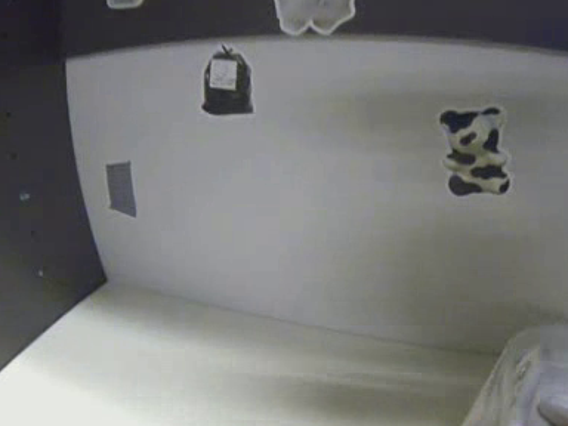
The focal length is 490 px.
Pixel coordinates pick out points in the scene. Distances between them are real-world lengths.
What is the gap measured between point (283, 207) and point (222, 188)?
0.143ft

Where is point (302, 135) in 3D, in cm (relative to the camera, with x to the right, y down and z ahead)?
(0.9, -4.8, 26.3)

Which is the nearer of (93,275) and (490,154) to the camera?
(490,154)

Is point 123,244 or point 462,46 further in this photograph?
point 123,244

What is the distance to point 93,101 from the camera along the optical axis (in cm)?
32.2

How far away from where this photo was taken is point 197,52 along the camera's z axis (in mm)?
271

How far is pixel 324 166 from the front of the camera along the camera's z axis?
0.265 metres

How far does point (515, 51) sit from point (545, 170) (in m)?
0.071

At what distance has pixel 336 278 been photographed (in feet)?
0.962

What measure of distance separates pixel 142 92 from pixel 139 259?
144 mm

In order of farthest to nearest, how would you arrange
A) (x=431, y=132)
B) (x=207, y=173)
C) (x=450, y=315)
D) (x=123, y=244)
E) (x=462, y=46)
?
(x=123, y=244) > (x=207, y=173) > (x=450, y=315) > (x=431, y=132) > (x=462, y=46)

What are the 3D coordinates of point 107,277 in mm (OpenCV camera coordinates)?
(-161, 57, 401)

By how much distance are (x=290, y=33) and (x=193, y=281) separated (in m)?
0.207

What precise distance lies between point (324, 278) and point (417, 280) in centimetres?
6.0

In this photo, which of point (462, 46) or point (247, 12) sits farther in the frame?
point (247, 12)

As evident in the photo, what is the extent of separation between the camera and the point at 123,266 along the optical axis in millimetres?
382

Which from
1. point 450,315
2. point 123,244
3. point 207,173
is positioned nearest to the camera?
point 450,315

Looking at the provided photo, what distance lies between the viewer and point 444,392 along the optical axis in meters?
0.244

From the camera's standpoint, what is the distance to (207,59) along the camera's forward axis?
10.62 inches

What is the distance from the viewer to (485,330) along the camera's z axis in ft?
0.861

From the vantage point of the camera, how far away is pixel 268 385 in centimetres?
27.0

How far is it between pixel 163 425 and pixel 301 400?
0.084 meters

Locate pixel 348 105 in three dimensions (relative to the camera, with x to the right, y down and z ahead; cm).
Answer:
(3.1, -6.4, 24.4)
